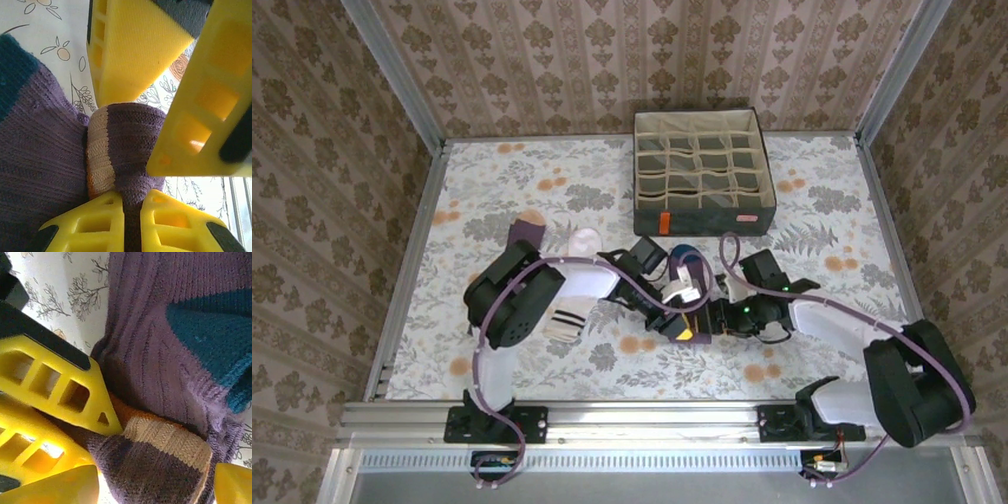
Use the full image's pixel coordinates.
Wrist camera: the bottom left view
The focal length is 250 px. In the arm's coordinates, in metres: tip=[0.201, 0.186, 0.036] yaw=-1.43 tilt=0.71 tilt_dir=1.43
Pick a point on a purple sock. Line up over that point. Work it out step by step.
Purple sock: pixel (158, 323)
Going straight down, the gripper lands at: (156, 475)
Gap right in the picture ≈ -0.010 m
Gap up in the picture ≈ 0.055 m
Picture right, in the arm's axes = (cos(yaw), sin(yaw)) = (cos(-1.43), sin(-1.43)) = (0.140, -0.990)
Picture up, in the arm's axes = (-sin(yaw), cos(yaw)) = (0.990, 0.140)
Move = gap right · picture right + gap up · picture up = -0.010 · (0.140, -0.990) + 0.055 · (0.990, 0.140) = (0.053, 0.018) m
Goal = tip + move = (0.201, 0.186) + (0.053, 0.018) = (0.254, 0.204) m
Distance to move = √(0.053² + 0.018²) = 0.056 m
Lined up to begin with (within 0.02 m)? 0.056 ≥ 0.02, so no
